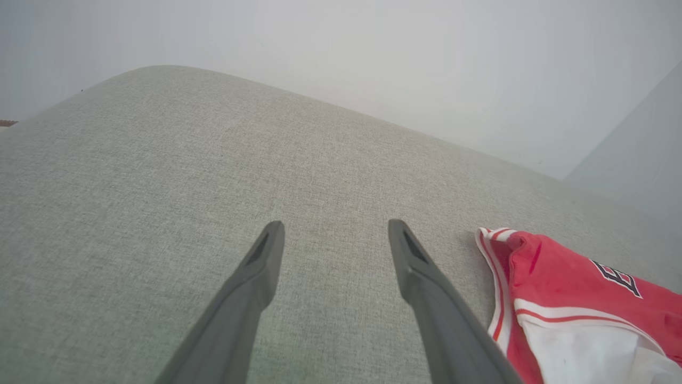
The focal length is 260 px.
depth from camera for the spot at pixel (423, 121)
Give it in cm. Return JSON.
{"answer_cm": 63.8}
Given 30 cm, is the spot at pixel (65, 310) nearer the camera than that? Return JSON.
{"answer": true}
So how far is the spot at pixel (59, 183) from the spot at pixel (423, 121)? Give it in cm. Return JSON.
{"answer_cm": 64.1}
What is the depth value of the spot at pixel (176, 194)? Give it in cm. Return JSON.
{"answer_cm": 20.6}
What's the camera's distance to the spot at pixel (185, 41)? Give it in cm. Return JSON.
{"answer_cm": 55.5}
